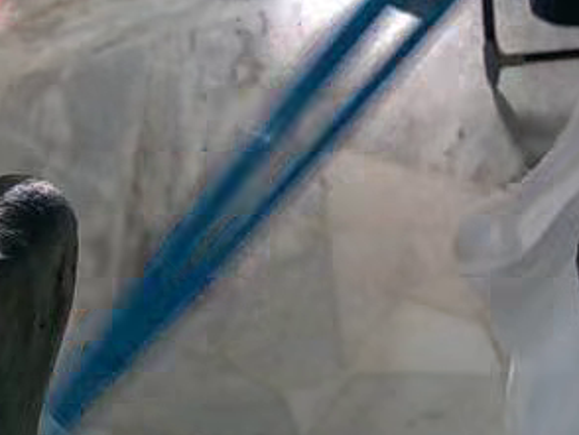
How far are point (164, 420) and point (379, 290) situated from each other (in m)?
0.306

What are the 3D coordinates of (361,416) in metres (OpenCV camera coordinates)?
(0.080, 0.221, 0.903)

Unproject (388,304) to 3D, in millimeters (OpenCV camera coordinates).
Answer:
(122, 107, 998)

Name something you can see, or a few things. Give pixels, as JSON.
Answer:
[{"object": "blue hanger", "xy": [388, 44]}]

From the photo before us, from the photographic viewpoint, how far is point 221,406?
3.113 ft

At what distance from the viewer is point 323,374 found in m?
0.947

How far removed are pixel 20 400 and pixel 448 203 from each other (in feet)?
3.429

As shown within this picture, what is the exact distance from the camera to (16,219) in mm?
86

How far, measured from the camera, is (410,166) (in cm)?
116.4

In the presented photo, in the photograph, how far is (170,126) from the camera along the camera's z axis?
1363 mm

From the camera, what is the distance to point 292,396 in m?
0.935

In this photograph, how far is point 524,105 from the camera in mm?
1212

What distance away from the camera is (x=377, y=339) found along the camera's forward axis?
965 millimetres
